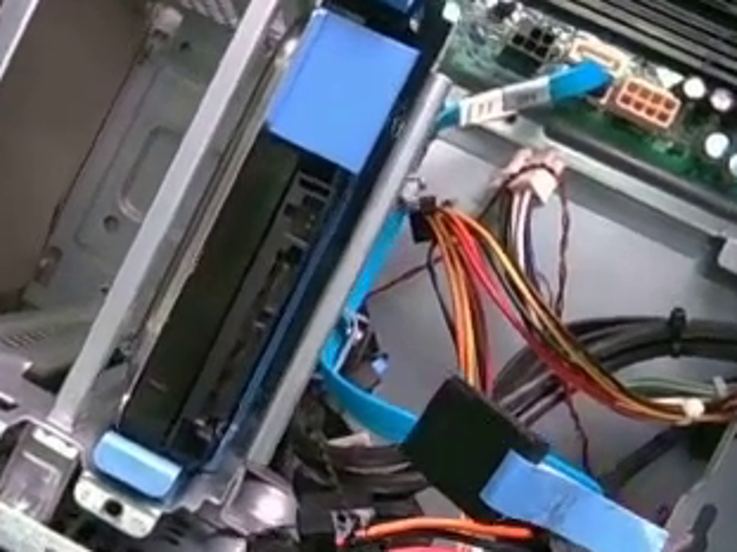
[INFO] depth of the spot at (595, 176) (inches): 13.1
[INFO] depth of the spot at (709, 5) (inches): 12.5
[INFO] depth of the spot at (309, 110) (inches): 7.1
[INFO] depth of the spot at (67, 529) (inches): 7.1
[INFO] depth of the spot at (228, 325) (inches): 7.3
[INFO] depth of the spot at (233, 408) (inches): 7.4
